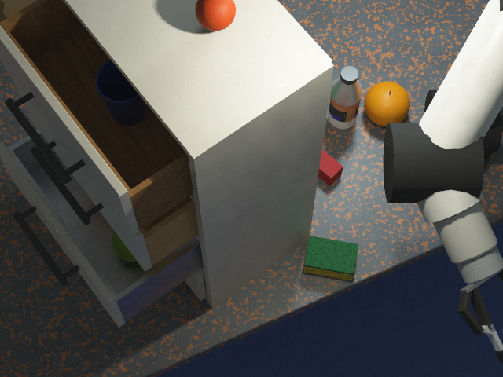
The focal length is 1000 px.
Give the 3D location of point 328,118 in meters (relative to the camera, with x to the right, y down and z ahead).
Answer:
(0.142, -0.129, 1.833)

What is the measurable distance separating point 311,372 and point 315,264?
69.0cm

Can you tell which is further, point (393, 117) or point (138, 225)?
point (393, 117)

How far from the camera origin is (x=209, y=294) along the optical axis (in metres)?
1.653

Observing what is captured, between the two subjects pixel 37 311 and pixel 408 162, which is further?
pixel 37 311

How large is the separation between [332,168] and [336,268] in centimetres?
18.9

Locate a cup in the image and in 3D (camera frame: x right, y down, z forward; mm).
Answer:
(119, 90), at (-178, -132, 1346)

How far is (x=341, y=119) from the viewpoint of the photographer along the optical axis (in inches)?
70.84

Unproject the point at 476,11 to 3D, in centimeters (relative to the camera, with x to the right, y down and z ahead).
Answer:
(44.1, -34.7, 195.3)

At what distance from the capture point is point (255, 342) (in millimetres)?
2351

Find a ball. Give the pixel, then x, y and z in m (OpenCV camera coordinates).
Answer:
(215,13), at (-0.043, -0.211, 1.200)

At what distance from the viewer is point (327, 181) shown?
1792mm

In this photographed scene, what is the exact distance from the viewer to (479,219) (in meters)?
1.310

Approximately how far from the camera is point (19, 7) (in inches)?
74.43

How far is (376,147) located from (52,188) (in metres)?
0.598

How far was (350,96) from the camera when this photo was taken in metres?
1.729

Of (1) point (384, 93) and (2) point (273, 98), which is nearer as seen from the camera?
(2) point (273, 98)

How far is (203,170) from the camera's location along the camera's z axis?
1214 millimetres

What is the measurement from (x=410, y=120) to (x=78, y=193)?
0.637 metres
